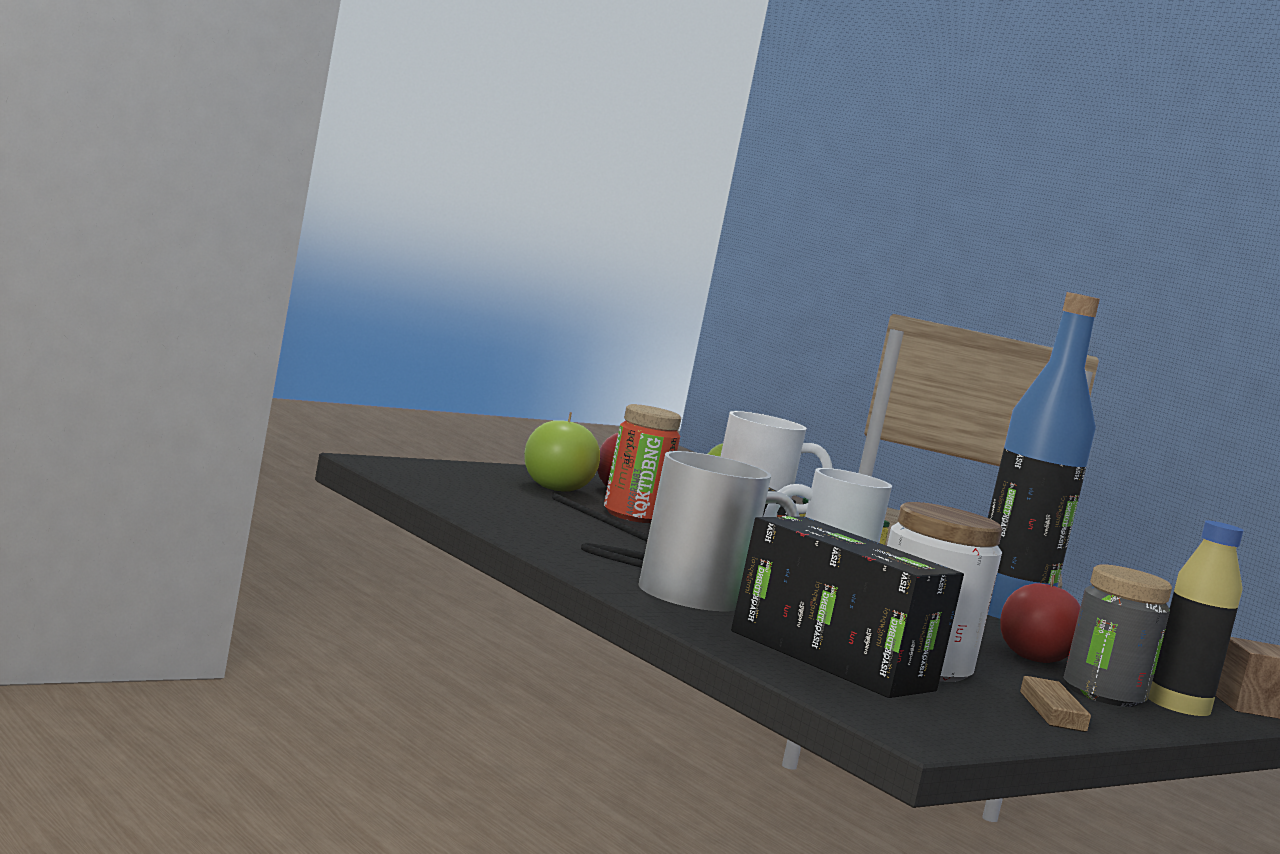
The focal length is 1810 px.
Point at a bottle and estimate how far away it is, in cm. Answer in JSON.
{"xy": [1200, 624], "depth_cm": 142.9}
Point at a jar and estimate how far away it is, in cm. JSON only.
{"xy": [640, 461], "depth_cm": 174.1}
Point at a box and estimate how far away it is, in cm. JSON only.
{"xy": [847, 605], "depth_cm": 133.3}
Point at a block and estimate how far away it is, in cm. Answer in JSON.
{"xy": [1055, 704], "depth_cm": 132.6}
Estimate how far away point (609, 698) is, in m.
3.605
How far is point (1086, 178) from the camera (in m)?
5.435
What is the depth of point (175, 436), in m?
3.079
